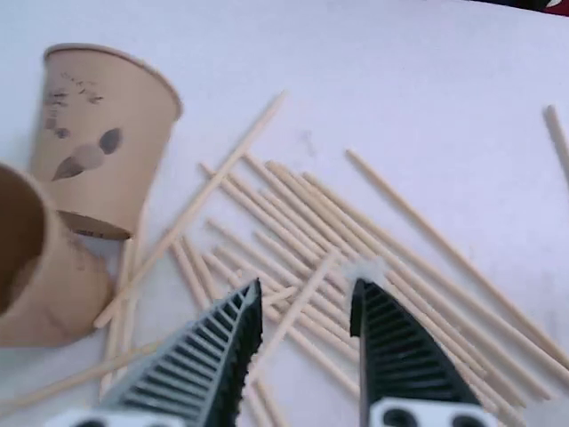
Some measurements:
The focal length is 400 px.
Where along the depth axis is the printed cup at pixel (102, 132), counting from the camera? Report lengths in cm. 16.4 cm.
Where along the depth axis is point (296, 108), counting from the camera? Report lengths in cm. 24.3 cm.
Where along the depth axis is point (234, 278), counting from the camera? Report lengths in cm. 21.0 cm.
